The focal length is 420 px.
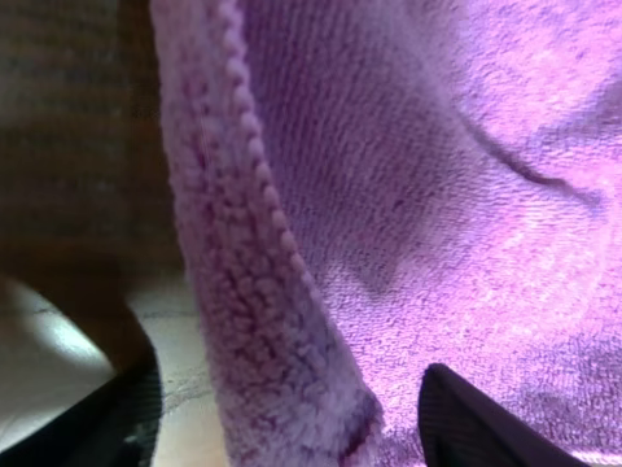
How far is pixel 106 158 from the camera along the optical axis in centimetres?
7.5

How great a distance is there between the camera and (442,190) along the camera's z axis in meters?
0.101

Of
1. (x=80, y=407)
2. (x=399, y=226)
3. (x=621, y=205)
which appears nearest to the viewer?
(x=80, y=407)

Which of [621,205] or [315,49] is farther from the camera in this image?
[621,205]

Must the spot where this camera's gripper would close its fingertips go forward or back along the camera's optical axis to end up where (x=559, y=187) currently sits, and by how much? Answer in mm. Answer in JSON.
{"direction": "forward", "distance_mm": 21}

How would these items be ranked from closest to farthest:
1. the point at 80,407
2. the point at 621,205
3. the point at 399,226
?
the point at 80,407, the point at 399,226, the point at 621,205

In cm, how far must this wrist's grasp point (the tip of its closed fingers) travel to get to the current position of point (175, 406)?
2.9

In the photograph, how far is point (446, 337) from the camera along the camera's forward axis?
0.402 feet

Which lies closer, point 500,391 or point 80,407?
point 80,407

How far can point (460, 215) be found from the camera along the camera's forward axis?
0.105 meters

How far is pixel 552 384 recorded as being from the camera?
0.143 meters

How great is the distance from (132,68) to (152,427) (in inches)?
2.96

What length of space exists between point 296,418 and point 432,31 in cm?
8.4

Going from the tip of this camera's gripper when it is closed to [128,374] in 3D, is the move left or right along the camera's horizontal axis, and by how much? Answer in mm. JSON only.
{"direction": "left", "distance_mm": 30}

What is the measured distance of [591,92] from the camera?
109 mm

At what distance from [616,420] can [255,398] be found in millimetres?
138

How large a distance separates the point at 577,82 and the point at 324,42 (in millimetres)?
69

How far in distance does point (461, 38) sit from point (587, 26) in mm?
36

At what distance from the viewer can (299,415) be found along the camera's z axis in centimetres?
7.9

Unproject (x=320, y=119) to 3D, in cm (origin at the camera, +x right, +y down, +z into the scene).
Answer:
(0.2, -2.3, 8.6)

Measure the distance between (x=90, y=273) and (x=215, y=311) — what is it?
2.9 cm

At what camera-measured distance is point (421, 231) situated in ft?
0.339

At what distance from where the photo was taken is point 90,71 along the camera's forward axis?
0.069m

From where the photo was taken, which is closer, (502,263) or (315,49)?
(315,49)

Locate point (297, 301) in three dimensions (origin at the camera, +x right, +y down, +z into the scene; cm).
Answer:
(-0.3, 1.2, 7.3)

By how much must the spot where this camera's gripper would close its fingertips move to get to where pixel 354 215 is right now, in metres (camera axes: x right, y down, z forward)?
(0.017, -0.038, 0.002)

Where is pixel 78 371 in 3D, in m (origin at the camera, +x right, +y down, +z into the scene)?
(-0.050, 0.030, 0.087)
